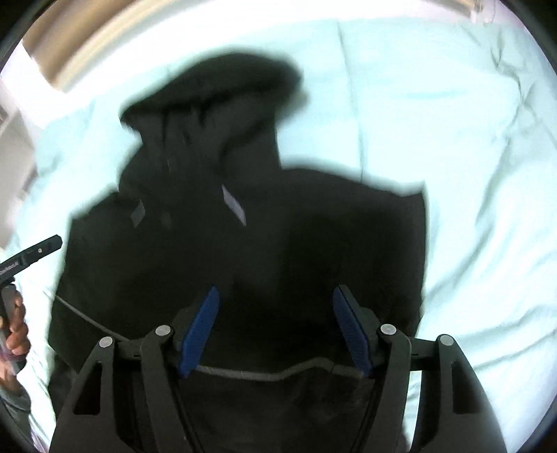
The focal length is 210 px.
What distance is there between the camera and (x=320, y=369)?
0.141 m

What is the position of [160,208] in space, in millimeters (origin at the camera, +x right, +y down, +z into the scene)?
(-135, -31, 223)

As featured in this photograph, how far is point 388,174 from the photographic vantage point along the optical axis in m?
0.202

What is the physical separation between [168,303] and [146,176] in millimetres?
164

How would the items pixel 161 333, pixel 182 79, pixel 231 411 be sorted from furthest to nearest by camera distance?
pixel 182 79
pixel 231 411
pixel 161 333

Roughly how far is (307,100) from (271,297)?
0.252 meters

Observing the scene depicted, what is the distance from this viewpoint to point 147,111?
0.850 ft

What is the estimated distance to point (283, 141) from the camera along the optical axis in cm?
24.0

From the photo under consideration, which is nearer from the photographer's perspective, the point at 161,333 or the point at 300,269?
the point at 161,333

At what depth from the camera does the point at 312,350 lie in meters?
0.148

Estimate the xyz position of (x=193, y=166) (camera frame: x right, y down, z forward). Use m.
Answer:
(-0.097, -0.079, 0.229)

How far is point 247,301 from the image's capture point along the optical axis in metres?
0.171

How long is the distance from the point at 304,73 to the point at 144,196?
0.942ft

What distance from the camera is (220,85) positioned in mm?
234

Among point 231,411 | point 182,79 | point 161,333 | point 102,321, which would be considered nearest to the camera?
point 161,333

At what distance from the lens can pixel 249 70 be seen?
0.732ft

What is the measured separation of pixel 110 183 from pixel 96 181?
0.195ft

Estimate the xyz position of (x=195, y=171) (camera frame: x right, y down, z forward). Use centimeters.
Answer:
(-9.3, -7.1, 22.6)

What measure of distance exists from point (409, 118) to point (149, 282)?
1.198 feet

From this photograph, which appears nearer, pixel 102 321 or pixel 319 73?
pixel 102 321

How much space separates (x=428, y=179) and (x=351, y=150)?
0.306 ft

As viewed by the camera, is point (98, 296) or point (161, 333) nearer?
point (161, 333)

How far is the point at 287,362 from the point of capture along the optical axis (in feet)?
0.482
